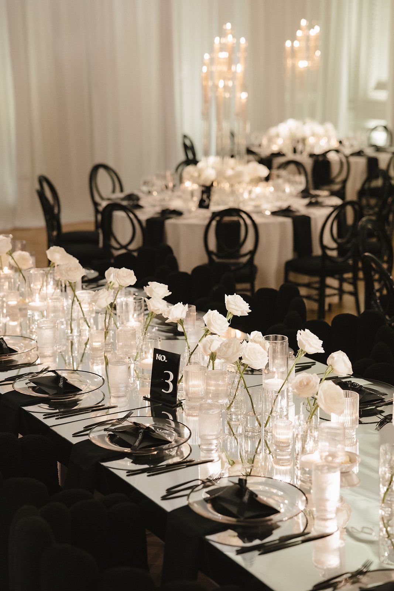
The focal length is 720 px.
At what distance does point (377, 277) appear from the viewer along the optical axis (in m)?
7.22

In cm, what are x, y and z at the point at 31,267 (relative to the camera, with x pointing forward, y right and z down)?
(396, -91, -15)

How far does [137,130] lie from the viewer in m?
11.8

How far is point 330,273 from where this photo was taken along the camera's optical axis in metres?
5.99

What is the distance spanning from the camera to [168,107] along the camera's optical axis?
12070 mm

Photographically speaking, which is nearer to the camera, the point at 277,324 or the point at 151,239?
the point at 277,324

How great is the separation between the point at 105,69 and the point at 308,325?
9076 mm

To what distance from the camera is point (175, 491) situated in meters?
1.84

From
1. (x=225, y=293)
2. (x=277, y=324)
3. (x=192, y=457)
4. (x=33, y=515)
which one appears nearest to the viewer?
(x=33, y=515)

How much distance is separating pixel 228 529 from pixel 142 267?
3298 mm

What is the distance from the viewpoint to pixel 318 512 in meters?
1.67

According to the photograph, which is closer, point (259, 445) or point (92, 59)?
point (259, 445)

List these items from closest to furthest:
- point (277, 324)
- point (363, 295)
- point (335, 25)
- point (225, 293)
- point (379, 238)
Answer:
point (277, 324), point (225, 293), point (379, 238), point (363, 295), point (335, 25)

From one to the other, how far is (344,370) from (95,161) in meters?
10.1

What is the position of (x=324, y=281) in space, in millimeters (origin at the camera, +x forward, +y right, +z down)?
(5957, 1049, -117)

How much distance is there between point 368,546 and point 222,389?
0.79m

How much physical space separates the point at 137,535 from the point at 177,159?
428 inches

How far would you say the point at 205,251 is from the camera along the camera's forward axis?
6203mm

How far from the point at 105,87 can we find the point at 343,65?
16.0ft

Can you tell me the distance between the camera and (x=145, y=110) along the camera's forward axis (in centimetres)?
1190

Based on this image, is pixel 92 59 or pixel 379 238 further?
pixel 92 59

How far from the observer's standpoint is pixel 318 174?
985 centimetres

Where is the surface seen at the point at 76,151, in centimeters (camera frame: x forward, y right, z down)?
(1148, -192, -228)
